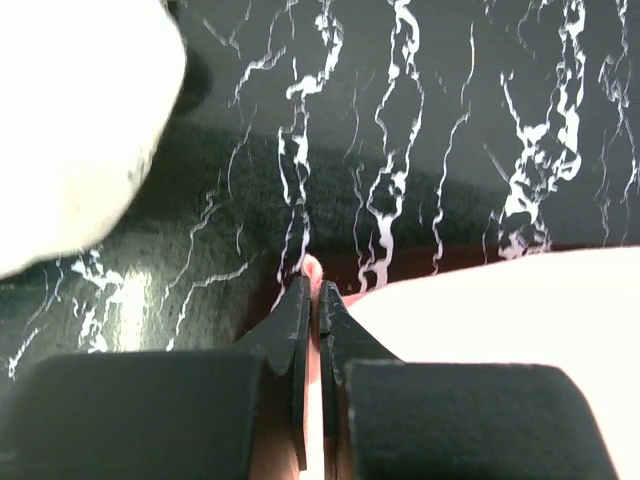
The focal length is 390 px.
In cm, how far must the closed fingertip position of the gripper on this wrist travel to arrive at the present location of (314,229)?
9.2

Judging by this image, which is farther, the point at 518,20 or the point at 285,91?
the point at 518,20

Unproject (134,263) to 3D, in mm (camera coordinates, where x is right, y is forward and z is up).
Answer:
(-103, 214, -11)

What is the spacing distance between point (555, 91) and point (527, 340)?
176 mm

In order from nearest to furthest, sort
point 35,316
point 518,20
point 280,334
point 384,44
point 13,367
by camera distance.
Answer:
point 13,367 → point 280,334 → point 35,316 → point 384,44 → point 518,20

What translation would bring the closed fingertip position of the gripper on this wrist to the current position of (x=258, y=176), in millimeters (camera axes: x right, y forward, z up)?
(-35, 79, 59)

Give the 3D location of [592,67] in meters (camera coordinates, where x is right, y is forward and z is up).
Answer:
(0.198, 0.282, 0.129)

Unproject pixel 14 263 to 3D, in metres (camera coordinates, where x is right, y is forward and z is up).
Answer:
(-0.091, 0.114, -0.006)

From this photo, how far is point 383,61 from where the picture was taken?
245 millimetres

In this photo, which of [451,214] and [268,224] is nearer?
[268,224]

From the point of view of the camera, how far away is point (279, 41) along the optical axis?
0.230 metres

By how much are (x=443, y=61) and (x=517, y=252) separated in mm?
139

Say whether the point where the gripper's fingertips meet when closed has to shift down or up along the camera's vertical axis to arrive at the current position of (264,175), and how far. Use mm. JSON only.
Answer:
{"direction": "up", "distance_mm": 59}

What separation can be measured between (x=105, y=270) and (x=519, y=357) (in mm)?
255

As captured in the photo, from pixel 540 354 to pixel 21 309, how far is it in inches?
12.19

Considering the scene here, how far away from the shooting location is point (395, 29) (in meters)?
0.246

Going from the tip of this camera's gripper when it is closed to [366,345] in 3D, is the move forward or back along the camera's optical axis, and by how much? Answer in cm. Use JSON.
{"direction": "back", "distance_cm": 6.3}

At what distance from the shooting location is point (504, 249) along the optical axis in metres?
0.268

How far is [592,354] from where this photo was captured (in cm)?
27.3

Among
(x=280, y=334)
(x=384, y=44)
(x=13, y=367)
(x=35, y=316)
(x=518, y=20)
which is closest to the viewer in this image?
(x=13, y=367)

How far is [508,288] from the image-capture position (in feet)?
0.799

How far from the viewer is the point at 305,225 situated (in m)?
0.235

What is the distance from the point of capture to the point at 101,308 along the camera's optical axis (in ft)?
0.689

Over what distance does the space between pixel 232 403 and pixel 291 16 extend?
0.242 m

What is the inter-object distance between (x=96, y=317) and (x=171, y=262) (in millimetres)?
49

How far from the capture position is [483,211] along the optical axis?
263mm

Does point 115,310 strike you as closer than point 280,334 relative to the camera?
No
